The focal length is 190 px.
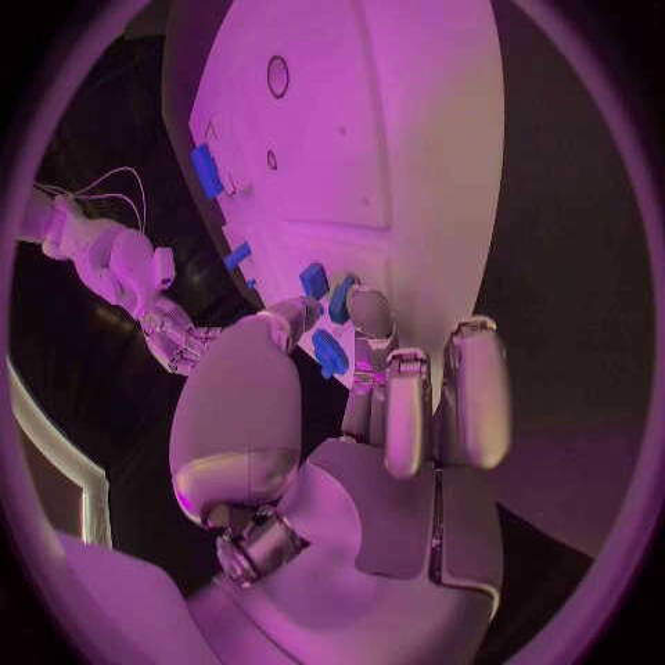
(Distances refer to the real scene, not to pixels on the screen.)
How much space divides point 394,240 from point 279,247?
136 millimetres

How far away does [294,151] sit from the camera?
0.312ft

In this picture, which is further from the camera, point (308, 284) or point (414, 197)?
point (308, 284)

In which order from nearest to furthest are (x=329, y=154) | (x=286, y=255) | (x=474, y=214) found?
(x=474, y=214) < (x=329, y=154) < (x=286, y=255)

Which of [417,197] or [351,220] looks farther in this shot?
[351,220]

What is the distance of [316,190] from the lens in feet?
0.34

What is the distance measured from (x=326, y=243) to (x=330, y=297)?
0.04 metres

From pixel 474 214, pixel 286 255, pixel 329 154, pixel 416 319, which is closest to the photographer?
pixel 474 214

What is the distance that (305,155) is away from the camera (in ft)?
0.30

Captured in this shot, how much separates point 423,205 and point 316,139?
0.06 m

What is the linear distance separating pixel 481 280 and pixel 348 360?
0.17 metres

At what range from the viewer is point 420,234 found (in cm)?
8.1

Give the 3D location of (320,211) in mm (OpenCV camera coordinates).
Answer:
(-9, -62, 111)

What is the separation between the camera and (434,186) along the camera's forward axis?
64 millimetres

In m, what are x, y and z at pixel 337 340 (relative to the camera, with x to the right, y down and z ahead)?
(0.003, 0.007, 0.219)

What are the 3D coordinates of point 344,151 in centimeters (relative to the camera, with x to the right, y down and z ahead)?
(0.5, -7.1, 7.6)

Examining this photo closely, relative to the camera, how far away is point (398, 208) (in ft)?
0.27

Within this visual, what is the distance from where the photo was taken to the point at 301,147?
0.09 metres

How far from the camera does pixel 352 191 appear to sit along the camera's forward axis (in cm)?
8.7

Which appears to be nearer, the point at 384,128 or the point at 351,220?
the point at 384,128

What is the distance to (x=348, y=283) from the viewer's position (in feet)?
0.40

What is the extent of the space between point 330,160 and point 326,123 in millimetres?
16

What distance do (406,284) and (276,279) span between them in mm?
188
